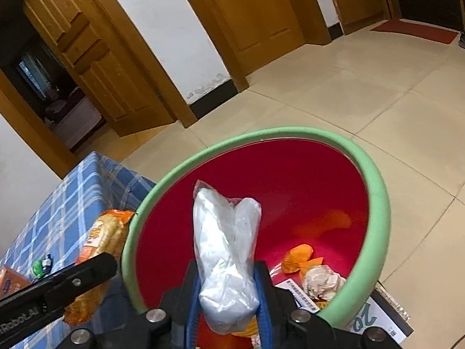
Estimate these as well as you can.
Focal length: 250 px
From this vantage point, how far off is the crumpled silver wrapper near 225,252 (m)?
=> Estimated at 0.109 meters.
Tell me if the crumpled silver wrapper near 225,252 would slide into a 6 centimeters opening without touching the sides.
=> yes
